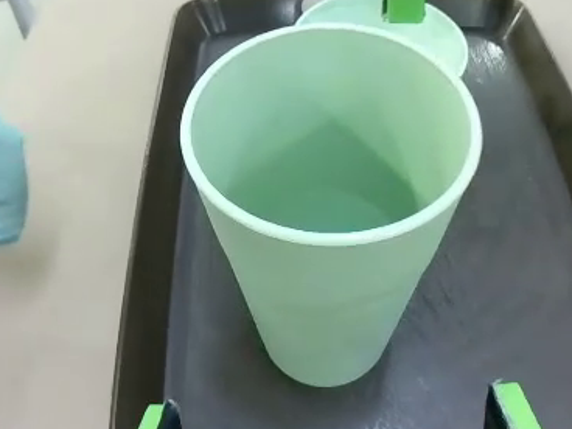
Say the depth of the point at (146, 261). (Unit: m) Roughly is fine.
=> 0.30 m
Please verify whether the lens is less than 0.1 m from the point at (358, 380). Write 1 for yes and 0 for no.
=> 0
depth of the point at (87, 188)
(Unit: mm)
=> 357 mm
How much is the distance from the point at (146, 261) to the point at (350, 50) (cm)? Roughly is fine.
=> 17 cm
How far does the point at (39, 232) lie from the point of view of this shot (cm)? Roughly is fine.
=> 34 cm
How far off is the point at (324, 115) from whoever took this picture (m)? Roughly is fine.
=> 0.21 m
